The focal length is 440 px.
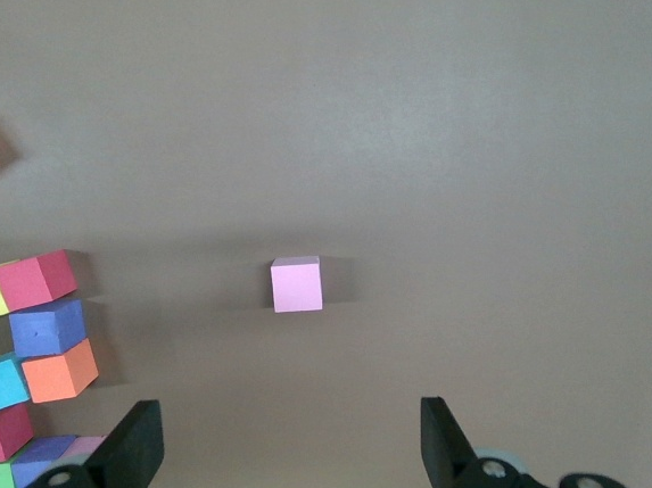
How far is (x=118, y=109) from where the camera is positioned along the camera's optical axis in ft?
1.888

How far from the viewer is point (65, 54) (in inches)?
22.22

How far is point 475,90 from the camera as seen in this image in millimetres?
567

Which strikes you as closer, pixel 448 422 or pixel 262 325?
pixel 448 422

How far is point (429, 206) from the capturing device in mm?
592

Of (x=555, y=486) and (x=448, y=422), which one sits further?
(x=555, y=486)

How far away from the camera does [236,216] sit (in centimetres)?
59.7

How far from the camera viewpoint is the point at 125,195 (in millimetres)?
593

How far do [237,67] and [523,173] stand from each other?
400 millimetres

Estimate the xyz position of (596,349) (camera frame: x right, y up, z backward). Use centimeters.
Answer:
(38.3, -15.0, -62.1)

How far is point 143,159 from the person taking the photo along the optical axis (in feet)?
1.922

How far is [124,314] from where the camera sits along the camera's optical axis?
2.034 ft

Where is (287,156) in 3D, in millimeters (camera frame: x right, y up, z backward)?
(-51, 116, -583)

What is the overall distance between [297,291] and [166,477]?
377 millimetres

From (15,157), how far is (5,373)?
0.289 m

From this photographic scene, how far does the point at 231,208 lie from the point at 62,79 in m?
0.278

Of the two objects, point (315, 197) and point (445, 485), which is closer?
point (445, 485)

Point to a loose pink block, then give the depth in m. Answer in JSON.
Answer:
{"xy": [297, 286], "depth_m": 0.548}
